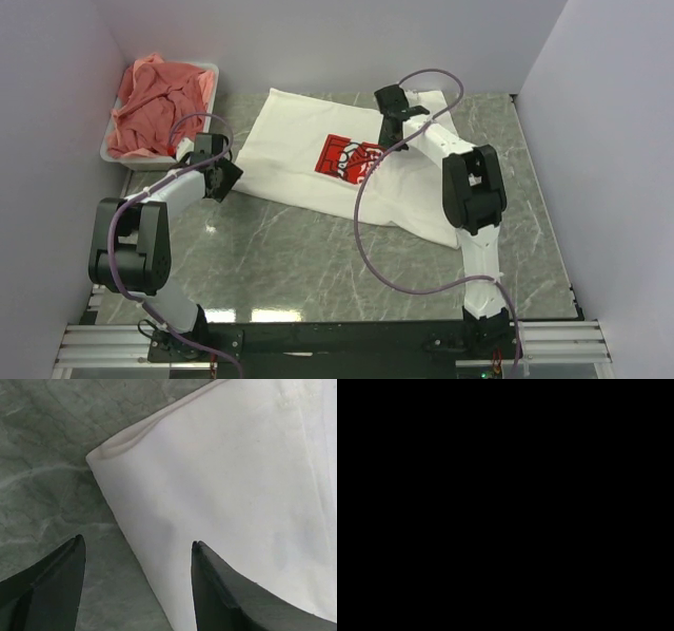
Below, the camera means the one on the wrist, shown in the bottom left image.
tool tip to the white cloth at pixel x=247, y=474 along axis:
6 cm
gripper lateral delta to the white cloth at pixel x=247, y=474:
right: 6 cm
